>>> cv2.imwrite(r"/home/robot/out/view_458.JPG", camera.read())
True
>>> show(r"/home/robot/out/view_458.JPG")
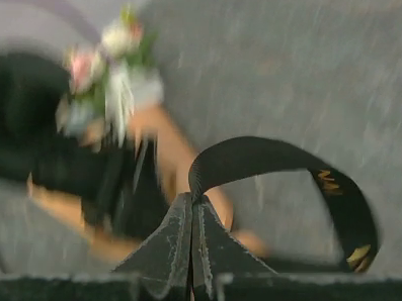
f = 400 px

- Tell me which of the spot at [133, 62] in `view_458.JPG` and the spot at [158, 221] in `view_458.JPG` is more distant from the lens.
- The spot at [133, 62] in `view_458.JPG`
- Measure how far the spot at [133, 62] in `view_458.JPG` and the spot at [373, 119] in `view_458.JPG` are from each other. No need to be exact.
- About 318 millimetres
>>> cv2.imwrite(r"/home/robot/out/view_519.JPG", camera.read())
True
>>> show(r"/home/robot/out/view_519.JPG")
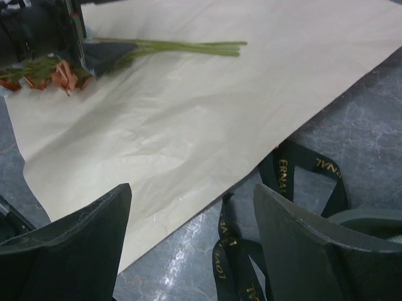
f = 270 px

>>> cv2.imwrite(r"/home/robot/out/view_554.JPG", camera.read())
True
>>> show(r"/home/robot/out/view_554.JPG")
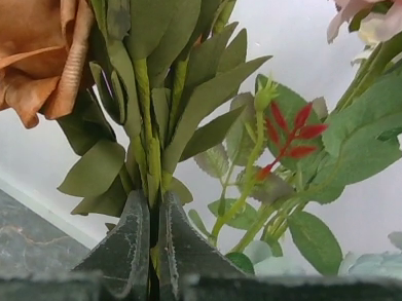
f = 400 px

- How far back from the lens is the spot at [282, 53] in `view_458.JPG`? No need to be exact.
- About 549 millimetres
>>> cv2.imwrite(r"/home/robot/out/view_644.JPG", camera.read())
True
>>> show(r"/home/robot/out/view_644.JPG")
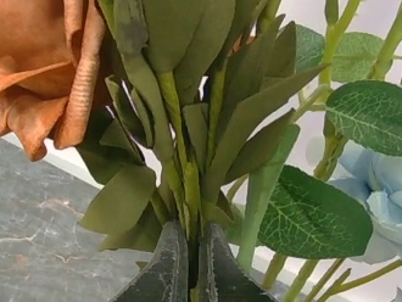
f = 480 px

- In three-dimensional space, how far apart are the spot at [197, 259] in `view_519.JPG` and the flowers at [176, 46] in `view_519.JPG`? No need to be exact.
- About 327 millimetres
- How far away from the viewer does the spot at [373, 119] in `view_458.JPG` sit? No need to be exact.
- About 469 millimetres
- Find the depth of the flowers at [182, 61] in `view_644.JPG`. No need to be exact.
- About 113 millimetres
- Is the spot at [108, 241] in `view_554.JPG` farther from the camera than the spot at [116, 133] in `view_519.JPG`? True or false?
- False
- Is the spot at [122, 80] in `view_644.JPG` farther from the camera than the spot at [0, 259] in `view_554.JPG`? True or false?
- False
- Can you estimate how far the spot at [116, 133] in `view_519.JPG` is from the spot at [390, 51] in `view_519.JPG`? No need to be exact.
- About 387 millimetres
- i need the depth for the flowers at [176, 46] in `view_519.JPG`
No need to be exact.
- About 438 millimetres
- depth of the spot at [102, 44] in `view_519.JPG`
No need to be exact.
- About 390 millimetres
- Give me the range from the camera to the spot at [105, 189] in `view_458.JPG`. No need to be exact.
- About 342 millimetres
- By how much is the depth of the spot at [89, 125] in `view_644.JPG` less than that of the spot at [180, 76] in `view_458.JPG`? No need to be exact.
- 460 millimetres
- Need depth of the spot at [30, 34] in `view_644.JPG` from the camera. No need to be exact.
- About 110 millimetres
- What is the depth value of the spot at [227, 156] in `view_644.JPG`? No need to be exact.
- About 125 millimetres
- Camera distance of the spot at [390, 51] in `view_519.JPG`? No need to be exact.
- About 324 millimetres
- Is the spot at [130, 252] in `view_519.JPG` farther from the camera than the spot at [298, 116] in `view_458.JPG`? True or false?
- False
